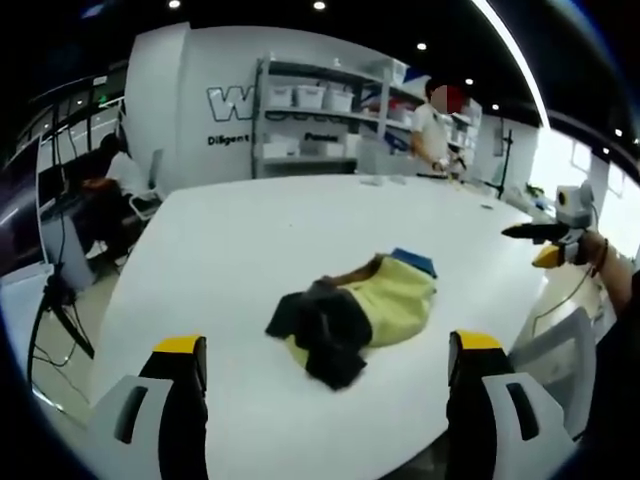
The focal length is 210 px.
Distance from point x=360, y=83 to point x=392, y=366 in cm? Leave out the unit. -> 313.7
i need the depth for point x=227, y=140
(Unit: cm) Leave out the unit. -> 220.7
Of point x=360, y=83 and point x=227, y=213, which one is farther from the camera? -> point x=360, y=83
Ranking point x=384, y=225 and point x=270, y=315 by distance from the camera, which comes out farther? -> point x=384, y=225
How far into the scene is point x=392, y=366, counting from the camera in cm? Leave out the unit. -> 24.7
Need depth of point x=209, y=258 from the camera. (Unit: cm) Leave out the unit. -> 43.1
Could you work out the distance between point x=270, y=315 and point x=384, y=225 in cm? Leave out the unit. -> 46.7
